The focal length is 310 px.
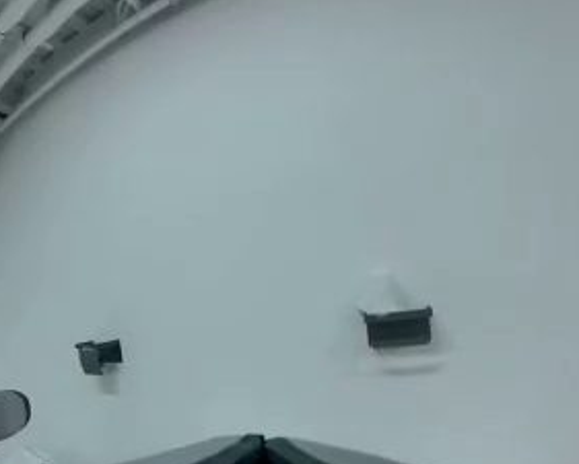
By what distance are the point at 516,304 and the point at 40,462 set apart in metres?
1.882

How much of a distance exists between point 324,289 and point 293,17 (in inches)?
38.63

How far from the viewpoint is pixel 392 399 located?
0.785 m

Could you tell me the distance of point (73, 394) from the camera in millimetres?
1171

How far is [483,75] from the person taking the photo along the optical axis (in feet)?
2.781

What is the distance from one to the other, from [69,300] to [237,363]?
950mm

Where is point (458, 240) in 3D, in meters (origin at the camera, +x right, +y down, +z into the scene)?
(0.458, 0.012, 0.806)

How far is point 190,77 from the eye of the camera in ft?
3.869

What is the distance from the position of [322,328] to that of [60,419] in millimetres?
1499

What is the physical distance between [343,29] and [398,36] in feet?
0.612

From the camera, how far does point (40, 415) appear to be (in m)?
1.244

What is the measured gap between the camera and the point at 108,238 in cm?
120.3

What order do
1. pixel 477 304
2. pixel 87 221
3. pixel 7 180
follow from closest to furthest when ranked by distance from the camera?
1. pixel 477 304
2. pixel 87 221
3. pixel 7 180

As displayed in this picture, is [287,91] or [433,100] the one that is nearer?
[433,100]

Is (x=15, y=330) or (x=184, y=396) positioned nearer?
(x=184, y=396)

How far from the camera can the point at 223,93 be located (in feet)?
3.650

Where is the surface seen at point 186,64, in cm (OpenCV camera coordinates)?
(-40.6, -70.2, 120.0)

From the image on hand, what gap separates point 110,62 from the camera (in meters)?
1.384

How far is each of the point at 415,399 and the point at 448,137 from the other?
0.741 metres

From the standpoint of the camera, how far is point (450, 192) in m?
0.832

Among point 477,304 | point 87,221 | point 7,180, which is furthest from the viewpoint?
point 7,180

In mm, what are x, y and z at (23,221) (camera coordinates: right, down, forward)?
(-1544, -119, 1467)
